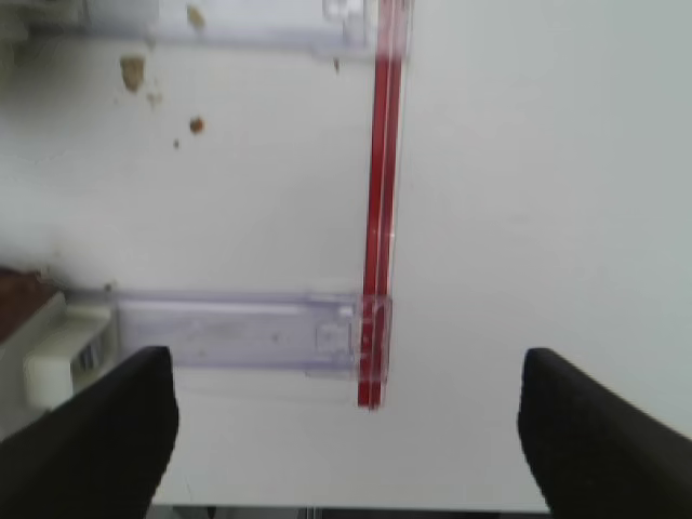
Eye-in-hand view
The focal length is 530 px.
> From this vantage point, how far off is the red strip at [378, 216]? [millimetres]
I'd say 217 millimetres.
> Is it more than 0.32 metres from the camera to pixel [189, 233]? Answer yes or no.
no
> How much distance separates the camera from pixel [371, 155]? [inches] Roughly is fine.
Close to 8 inches.
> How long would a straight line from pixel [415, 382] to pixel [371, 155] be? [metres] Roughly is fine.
Estimated: 0.11 metres.
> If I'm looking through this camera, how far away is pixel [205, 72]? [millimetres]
Close to 198 millimetres.
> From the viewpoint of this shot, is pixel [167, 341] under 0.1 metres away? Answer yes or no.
no
